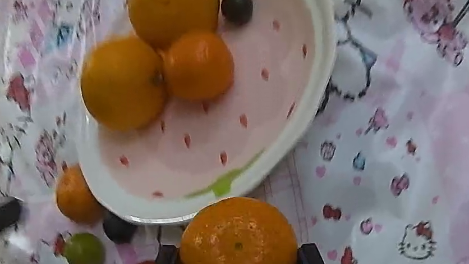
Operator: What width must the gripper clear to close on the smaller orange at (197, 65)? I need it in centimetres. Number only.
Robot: 4.2
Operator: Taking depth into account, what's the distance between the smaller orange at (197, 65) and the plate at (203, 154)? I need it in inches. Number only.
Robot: 2.1
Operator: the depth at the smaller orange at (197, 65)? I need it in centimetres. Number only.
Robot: 19.0
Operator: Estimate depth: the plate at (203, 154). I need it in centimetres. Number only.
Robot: 21.1
